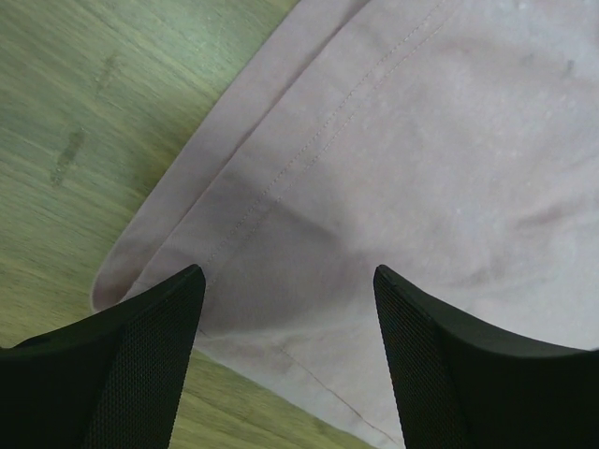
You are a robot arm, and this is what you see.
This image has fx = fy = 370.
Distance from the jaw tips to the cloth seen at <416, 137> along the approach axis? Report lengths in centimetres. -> 5.5 centimetres
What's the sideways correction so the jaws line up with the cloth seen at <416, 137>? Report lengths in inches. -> 2.3 inches to the right
